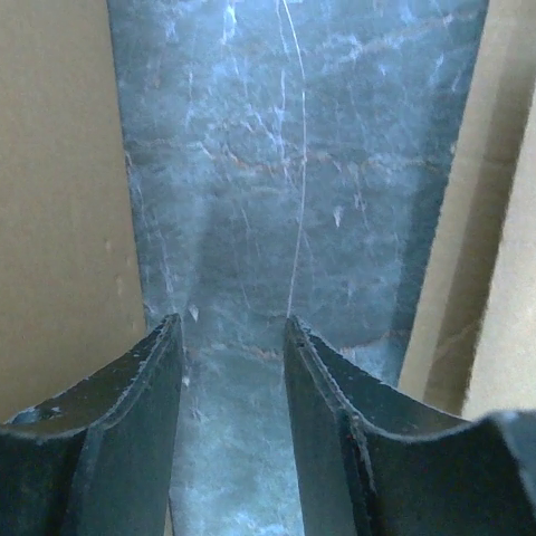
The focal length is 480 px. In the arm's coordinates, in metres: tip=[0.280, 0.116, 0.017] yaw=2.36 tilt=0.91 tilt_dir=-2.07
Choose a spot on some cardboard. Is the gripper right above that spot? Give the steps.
Cardboard: at (530, 25)
Where the gripper would land: (243, 319)
Error right in the image ≈ 0.079 m
Error up in the image ≈ 0.077 m
Image right, in the arm's axes = (cos(yaw), sin(yaw)) = (cos(2.36), sin(2.36)) = (-0.710, 0.704)
Image up, in the arm's axes = (-sin(yaw), cos(yaw)) = (-0.704, -0.710)
Move = error right · image right + error up · image up = 0.079 · (-0.710, 0.704) + 0.077 · (-0.704, -0.710) = (-0.110, 0.001) m
New position = tip + move = (0.280, 0.116) + (-0.110, 0.001) = (0.170, 0.117) m
Length of the move = √((-0.110)² + 0.001²) = 0.110 m
Lined up (within 0.02 m)? 0.110 ≥ 0.02, so no
